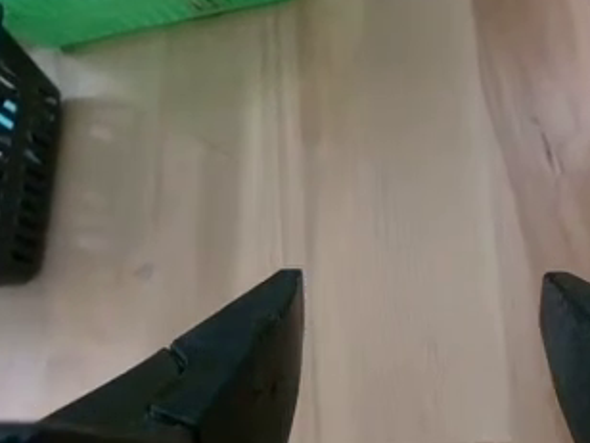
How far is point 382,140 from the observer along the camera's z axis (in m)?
0.240

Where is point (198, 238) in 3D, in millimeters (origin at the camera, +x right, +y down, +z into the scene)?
(-38, 7, 259)

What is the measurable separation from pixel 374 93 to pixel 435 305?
0.289 ft

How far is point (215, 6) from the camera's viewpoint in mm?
268

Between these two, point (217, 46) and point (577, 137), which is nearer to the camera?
point (577, 137)

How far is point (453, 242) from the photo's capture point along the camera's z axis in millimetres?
220

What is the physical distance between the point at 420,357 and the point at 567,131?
3.83 inches

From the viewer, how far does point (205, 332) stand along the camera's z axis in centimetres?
8.2

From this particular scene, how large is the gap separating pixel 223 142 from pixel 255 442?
19.8 cm

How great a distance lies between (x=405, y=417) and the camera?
21.2 centimetres

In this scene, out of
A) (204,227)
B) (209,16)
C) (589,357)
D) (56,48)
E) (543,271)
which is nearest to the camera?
(589,357)

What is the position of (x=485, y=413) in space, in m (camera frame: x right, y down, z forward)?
(0.064, 0.064, 0.202)

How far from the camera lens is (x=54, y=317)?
27.4 centimetres

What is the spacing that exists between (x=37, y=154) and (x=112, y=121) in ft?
0.110

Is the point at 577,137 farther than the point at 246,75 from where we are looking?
No

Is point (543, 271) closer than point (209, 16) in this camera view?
Yes

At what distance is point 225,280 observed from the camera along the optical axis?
0.819 feet

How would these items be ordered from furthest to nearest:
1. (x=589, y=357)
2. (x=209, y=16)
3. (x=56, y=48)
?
1. (x=56, y=48)
2. (x=209, y=16)
3. (x=589, y=357)

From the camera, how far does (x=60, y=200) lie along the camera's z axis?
11.34 inches

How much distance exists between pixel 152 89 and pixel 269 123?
0.202ft

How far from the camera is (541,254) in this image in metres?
0.207

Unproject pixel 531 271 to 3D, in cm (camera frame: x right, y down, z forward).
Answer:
(8.2, 1.7, 20.7)

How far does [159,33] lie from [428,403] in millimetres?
201
